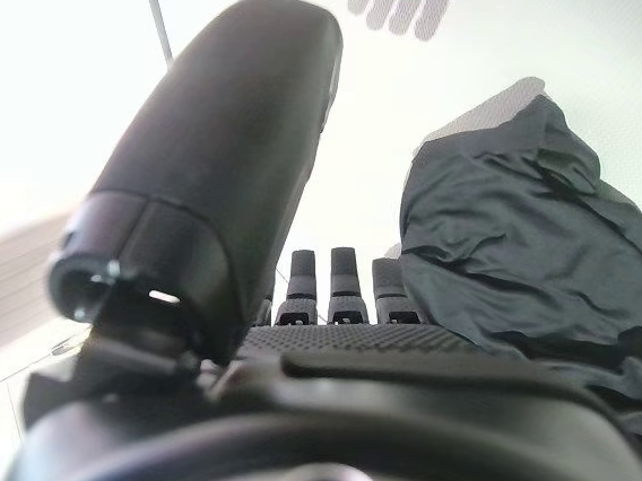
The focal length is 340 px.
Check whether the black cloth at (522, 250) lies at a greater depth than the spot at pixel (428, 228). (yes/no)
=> no
